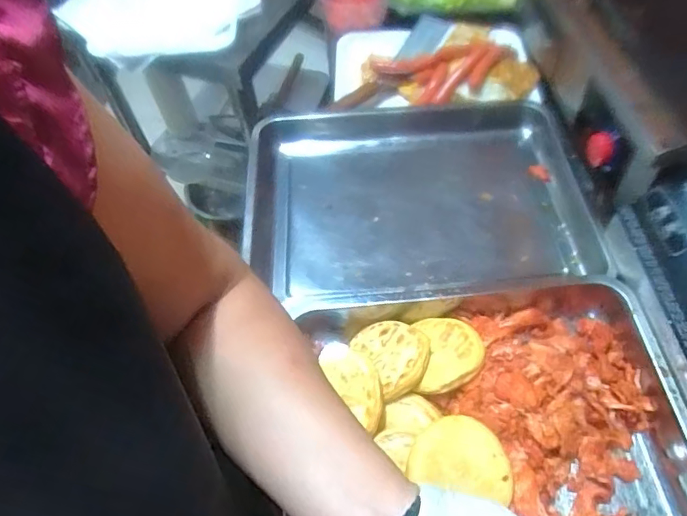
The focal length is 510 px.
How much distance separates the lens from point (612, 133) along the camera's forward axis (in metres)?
0.68

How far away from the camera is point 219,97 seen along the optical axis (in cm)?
136.6

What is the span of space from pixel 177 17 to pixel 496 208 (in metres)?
1.02

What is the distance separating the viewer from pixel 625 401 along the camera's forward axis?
0.50m

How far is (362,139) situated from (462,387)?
48.2 centimetres

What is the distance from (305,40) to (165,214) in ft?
5.49

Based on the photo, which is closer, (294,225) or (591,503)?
(591,503)

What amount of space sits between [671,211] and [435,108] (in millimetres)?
449

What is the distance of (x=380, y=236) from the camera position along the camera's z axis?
2.335 feet

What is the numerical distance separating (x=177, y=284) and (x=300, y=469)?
0.448ft

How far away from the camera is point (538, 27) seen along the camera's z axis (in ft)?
3.28

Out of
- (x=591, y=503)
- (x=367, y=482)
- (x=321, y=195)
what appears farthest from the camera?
(x=321, y=195)

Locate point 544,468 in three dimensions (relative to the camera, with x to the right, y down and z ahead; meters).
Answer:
(0.194, 0.202, 0.475)

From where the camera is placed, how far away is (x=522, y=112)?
83.6cm

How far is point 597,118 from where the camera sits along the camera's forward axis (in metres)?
0.71

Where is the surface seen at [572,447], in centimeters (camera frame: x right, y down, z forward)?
(23.1, 19.0, 49.5)

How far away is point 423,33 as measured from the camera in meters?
1.11

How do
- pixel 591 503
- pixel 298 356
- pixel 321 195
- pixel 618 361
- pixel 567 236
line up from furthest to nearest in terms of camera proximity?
pixel 321 195 > pixel 567 236 > pixel 618 361 > pixel 591 503 > pixel 298 356

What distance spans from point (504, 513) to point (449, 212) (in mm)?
483

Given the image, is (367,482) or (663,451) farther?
(663,451)

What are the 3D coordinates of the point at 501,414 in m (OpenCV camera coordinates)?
(0.156, 0.154, 0.492)

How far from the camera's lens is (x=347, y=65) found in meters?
1.33
